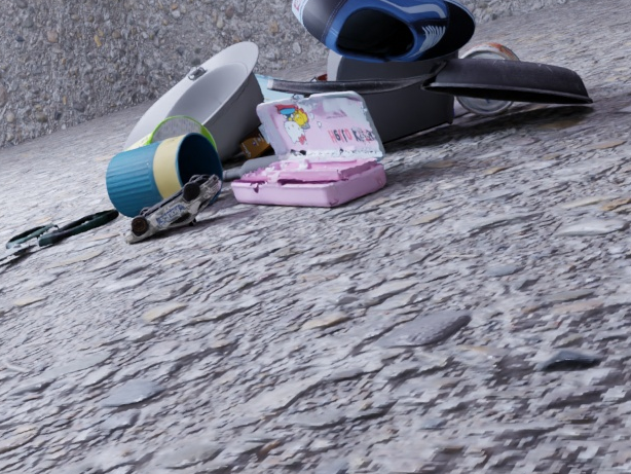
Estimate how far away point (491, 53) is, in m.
1.13
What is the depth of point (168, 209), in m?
0.94
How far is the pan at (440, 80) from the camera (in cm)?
100.7
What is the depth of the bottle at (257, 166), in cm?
109.2
